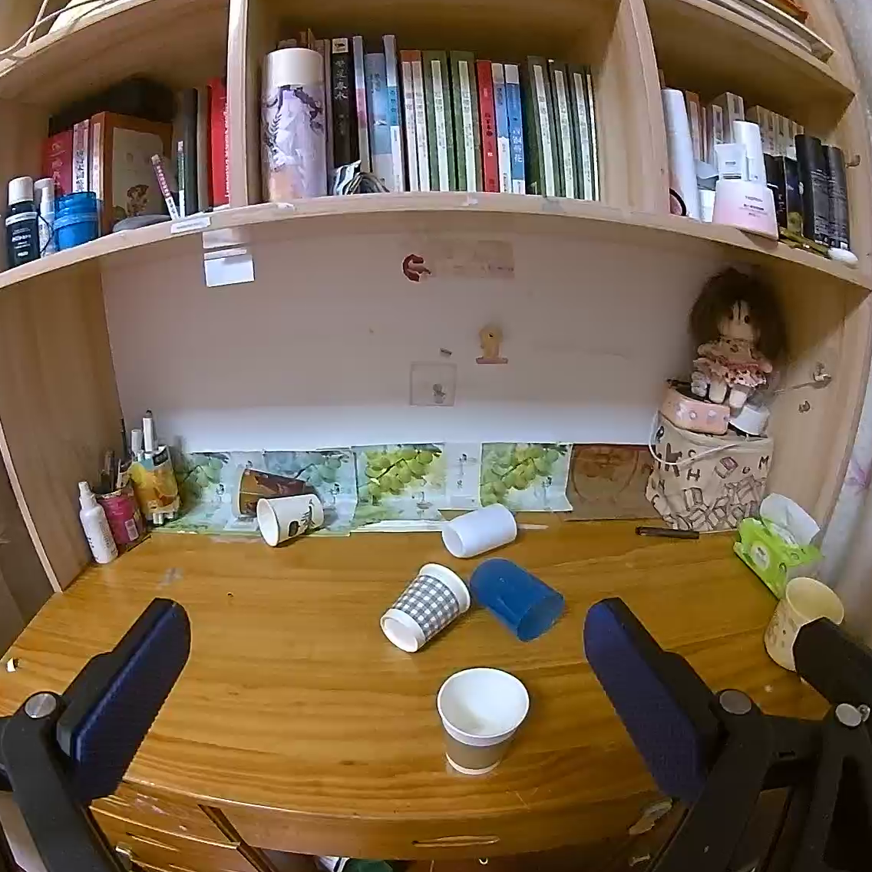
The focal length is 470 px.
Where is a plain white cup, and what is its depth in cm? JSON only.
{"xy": [480, 529], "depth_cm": 62.2}
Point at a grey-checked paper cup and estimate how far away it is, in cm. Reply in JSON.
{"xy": [427, 615], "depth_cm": 46.9}
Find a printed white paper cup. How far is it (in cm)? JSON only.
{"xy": [288, 517], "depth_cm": 66.5}
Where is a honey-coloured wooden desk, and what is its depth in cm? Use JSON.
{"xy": [258, 668], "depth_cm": 46.2}
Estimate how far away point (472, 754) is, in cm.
31.6
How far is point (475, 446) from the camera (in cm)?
75.1
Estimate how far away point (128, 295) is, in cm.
67.1
